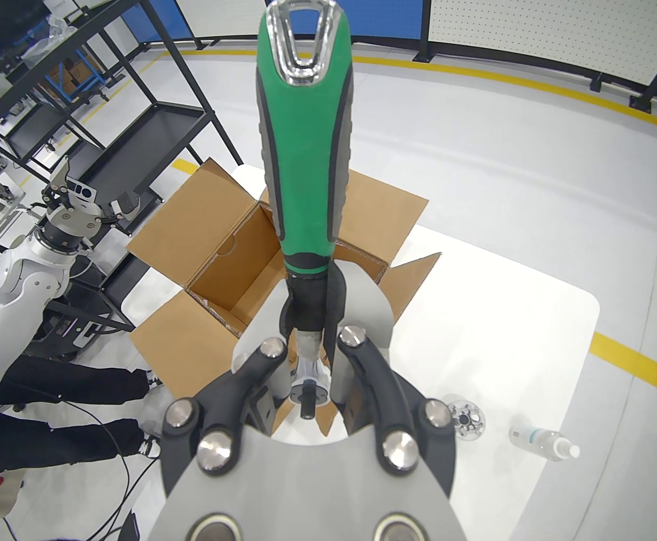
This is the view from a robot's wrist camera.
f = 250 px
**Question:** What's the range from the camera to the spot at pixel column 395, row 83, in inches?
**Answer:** 73.1

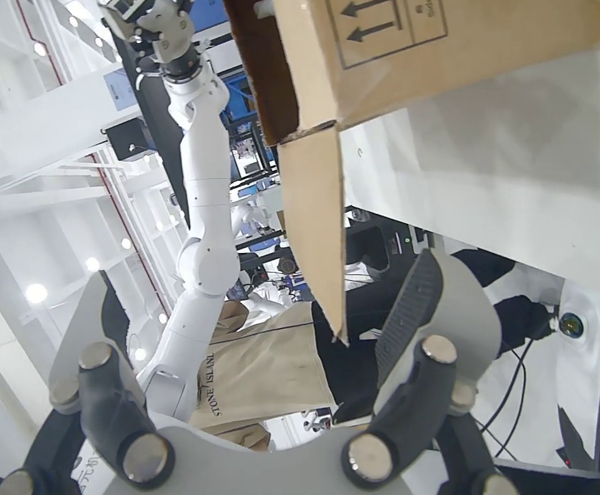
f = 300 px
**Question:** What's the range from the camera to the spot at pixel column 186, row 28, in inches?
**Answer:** 15.6

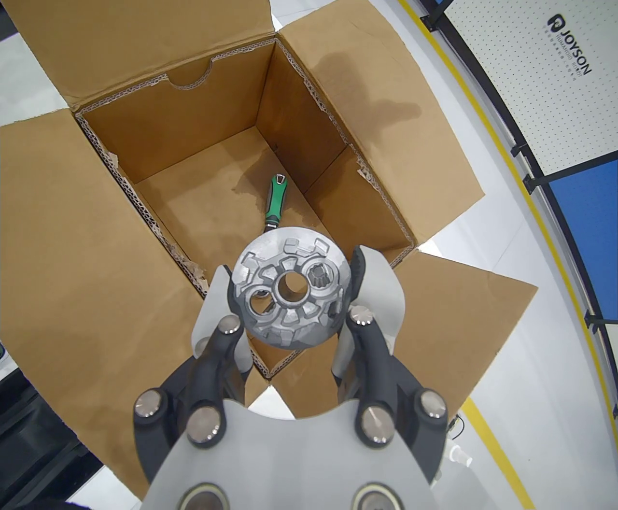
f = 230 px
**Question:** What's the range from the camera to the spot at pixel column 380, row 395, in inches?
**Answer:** 2.6

